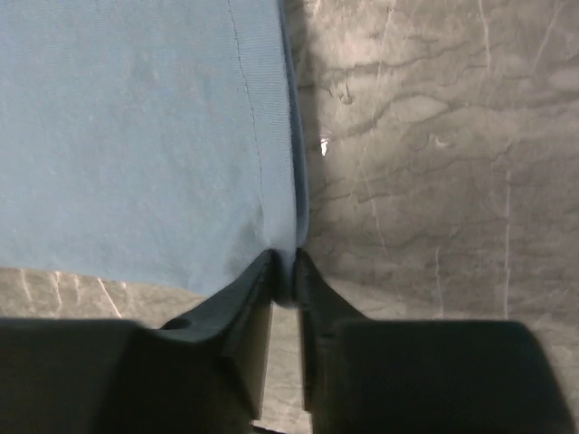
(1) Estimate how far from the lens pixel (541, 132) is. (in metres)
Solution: 0.102m
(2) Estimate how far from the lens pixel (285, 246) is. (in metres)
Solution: 0.144m
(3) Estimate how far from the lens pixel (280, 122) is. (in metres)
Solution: 0.124m
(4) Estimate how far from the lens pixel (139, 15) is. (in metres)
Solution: 0.124m
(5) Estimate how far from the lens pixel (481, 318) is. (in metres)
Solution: 0.137m
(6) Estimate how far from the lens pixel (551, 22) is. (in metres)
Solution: 0.090m
